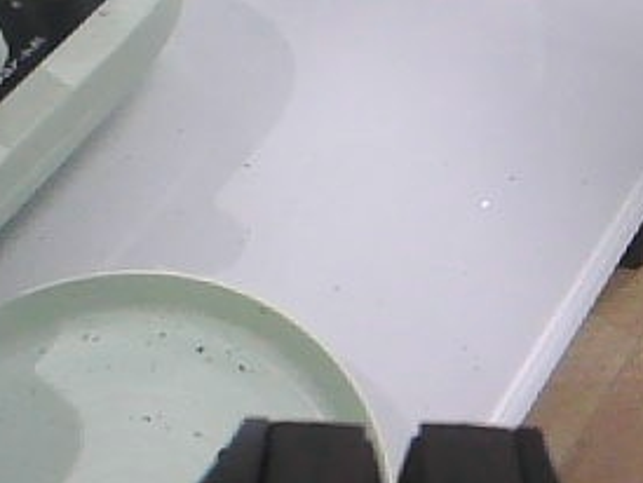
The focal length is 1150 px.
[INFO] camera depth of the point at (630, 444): 1218 mm
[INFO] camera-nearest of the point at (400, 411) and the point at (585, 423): the point at (400, 411)
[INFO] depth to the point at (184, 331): 424 mm
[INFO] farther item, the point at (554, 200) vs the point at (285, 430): the point at (554, 200)
